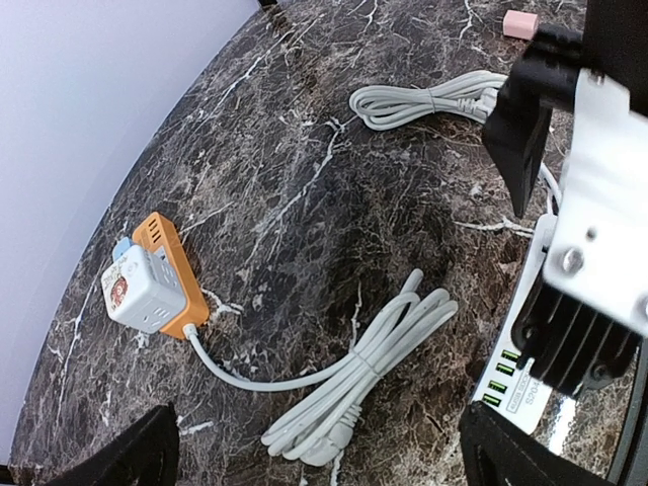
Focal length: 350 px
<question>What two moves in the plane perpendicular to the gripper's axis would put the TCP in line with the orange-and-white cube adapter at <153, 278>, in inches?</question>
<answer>Left by 5.6 inches, then down by 2.0 inches.</answer>
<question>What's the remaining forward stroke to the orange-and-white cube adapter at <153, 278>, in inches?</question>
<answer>6.9 inches.</answer>
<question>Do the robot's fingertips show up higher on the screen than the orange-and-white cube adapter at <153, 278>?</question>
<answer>No.</answer>
